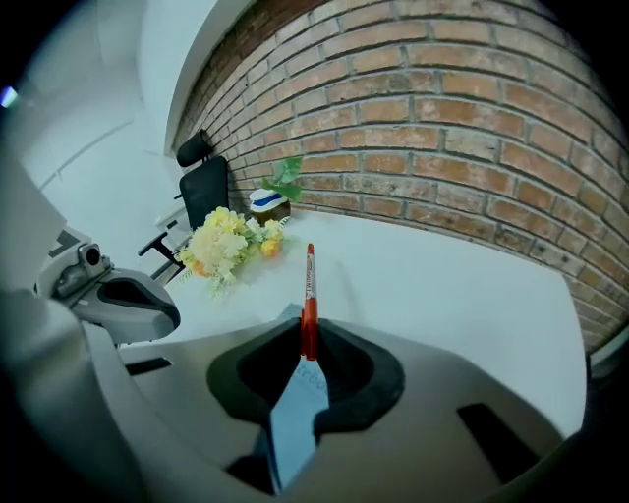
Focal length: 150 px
Camera-wise, the red pen near [310, 286] or the spot at [361, 216], which is closer? red pen near [310, 286]
Camera-wise, the spot at [414, 247] or the spot at [419, 320], which is closer? spot at [419, 320]
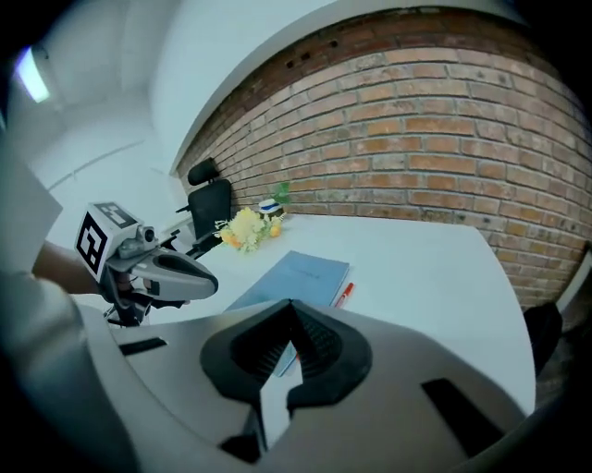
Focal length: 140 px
Camera-wise, the red pen near [344, 294] or the blue notebook near [301, 276], which is closer? red pen
Camera-wise, the spot at [204, 164] or the spot at [177, 224], which is closer? spot at [204, 164]
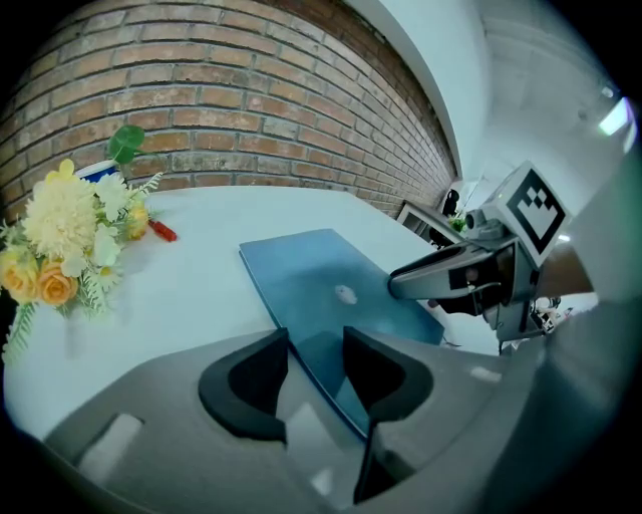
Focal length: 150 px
Camera-wise, the spot at [260, 356] or the blue notebook near [321, 282], which is closer? spot at [260, 356]
Camera-wise, the spot at [420, 177] or the spot at [382, 214], which is closer? spot at [382, 214]
